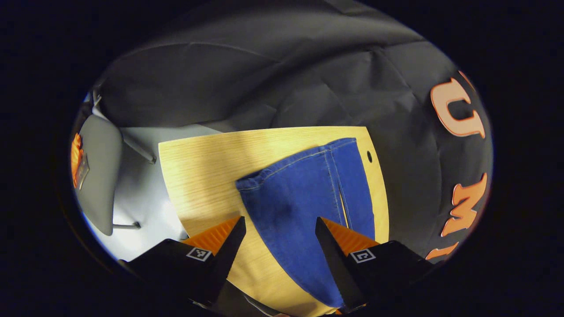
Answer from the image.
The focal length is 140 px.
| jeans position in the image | (304, 198) |
